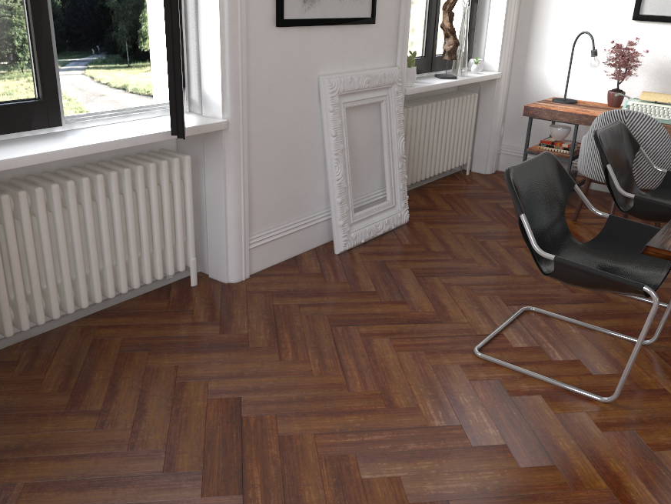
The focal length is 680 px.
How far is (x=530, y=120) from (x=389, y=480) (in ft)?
12.4

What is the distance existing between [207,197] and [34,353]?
118cm

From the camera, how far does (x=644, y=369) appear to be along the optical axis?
3.07 metres

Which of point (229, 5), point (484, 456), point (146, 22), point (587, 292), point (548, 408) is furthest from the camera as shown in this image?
point (146, 22)

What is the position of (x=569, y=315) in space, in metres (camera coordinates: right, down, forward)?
(1.23, 0.33, 3.57)

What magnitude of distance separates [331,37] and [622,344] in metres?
2.31

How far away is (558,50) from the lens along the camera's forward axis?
19.0ft

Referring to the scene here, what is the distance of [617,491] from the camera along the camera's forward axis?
2301mm

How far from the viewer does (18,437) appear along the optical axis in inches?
97.3

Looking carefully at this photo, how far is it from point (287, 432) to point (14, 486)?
93 centimetres

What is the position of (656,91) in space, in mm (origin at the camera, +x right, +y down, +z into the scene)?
(2552, -1272, 5412)

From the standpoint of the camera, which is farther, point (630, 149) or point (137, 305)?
point (630, 149)

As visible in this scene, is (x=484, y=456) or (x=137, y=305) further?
(x=137, y=305)

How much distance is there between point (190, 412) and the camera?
265 centimetres

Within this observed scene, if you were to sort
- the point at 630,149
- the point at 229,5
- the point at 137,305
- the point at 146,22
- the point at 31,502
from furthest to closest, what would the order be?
the point at 146,22 → the point at 630,149 → the point at 137,305 → the point at 229,5 → the point at 31,502

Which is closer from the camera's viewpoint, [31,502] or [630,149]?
[31,502]

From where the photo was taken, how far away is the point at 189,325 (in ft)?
10.9

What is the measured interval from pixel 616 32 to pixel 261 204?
11.4 feet

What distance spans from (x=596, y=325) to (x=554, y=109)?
2251 mm

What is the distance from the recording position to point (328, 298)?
3.65 metres

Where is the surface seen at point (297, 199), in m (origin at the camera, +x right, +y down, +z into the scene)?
(-0.23, -0.31, 4.09)

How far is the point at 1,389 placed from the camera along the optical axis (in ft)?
9.02

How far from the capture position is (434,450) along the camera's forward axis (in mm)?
2475
